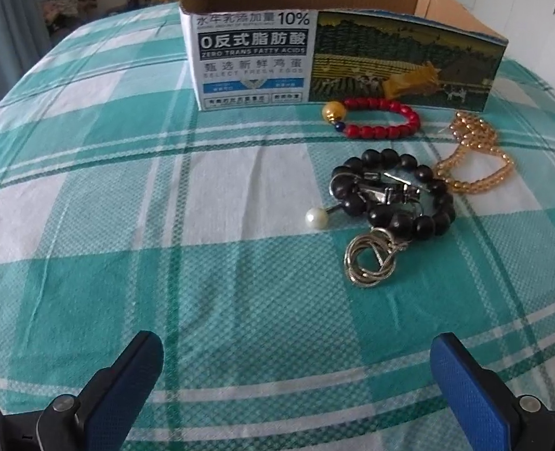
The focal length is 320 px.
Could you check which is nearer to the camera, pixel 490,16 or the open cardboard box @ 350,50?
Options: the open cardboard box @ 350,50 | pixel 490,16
the open cardboard box @ 350,50
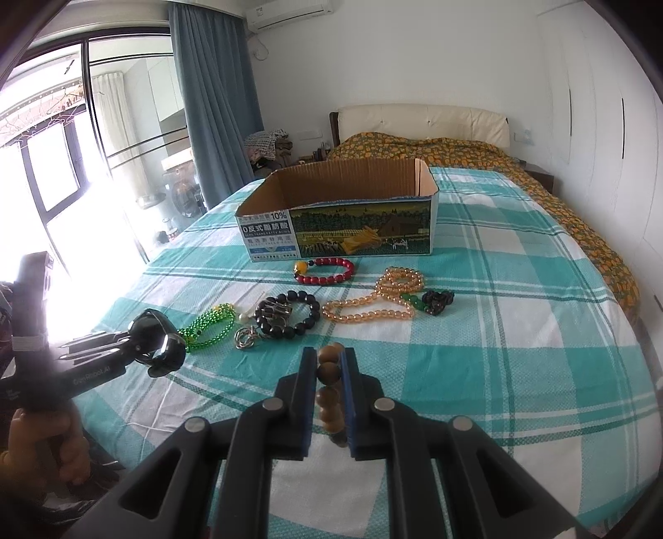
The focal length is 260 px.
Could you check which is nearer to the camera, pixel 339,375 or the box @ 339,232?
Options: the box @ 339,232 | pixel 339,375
pixel 339,375
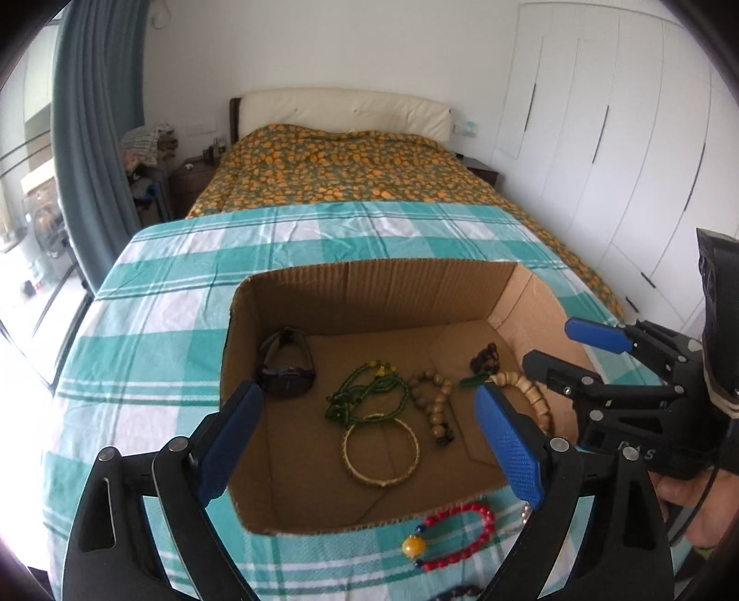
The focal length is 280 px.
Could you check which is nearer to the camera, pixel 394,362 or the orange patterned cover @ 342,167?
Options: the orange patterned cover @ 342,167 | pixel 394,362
pixel 394,362
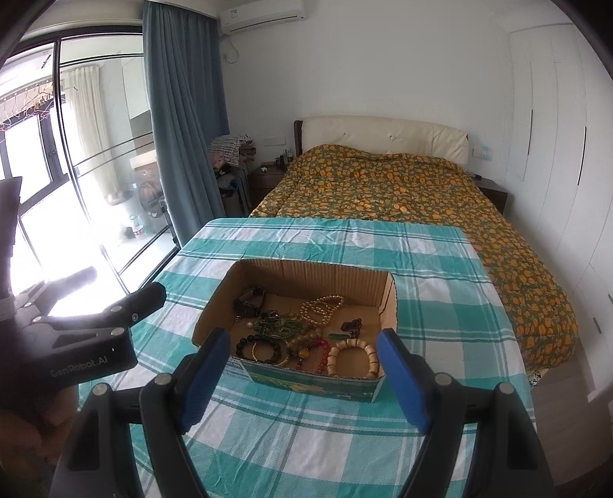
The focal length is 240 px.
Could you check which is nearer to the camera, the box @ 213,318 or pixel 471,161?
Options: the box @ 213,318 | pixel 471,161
the box @ 213,318
